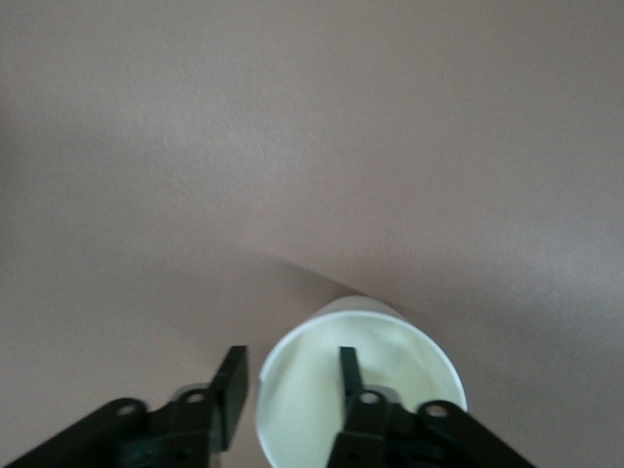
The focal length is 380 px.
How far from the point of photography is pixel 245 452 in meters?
0.23

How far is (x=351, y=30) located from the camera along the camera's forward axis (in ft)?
0.68

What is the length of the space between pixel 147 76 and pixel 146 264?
0.363 ft

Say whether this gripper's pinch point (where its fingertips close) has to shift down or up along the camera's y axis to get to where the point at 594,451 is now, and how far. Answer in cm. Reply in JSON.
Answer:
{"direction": "down", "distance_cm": 5.8}

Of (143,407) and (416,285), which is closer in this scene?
(143,407)

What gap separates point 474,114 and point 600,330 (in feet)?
0.45

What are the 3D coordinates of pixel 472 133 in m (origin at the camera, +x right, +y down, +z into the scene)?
(0.086, -0.058, 0.206)

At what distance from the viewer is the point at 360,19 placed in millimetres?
207

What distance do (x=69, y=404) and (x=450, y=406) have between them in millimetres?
237

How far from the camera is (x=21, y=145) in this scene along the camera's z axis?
22.8 cm

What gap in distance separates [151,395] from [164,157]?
14.5cm

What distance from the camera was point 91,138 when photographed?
22.4cm

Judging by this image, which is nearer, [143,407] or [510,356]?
[143,407]

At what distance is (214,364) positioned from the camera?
0.23 meters

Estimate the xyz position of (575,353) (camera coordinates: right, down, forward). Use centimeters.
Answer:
(14.6, 6.4, 20.9)

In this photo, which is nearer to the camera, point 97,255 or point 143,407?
point 143,407

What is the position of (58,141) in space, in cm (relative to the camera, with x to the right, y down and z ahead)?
(-15.5, -5.8, 22.6)

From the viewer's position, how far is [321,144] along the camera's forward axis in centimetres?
21.3

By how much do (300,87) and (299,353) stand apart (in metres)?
0.14

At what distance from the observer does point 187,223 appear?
0.22 m

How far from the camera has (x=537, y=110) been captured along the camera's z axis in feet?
0.67

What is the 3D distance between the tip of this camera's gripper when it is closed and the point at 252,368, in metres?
0.07

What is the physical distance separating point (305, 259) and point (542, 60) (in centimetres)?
16.8

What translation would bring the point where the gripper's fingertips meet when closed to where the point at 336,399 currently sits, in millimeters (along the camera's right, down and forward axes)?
(21, 18, 23)

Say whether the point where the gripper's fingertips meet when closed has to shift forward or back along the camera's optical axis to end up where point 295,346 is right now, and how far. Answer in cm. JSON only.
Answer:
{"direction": "forward", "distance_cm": 2.9}
